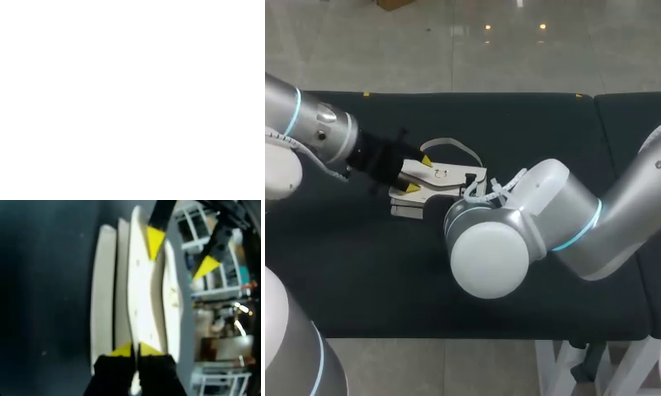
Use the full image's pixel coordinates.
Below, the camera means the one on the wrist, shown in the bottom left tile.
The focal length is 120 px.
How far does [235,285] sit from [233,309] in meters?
1.38

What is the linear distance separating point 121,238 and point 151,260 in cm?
5.8

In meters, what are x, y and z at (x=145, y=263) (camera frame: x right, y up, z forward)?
(0.015, 0.037, 0.128)

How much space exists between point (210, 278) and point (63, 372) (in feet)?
9.22

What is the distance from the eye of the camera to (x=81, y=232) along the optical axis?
0.407 feet

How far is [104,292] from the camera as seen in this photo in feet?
0.45

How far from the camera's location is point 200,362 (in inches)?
104.46

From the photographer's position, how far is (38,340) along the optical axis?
7.9cm

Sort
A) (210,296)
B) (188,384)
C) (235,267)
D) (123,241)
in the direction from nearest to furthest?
(123,241) → (188,384) → (235,267) → (210,296)

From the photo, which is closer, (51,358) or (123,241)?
(51,358)

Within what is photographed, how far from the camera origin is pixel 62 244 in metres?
0.10

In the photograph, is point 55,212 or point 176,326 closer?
point 55,212

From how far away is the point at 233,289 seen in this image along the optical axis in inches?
71.65

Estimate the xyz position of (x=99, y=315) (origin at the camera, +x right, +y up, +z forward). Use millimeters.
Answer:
(-34, -19, 129)

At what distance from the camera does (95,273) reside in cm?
13.4

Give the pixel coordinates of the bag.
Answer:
[143,291]

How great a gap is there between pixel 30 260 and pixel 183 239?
3905 millimetres

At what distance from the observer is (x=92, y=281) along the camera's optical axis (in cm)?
13.2
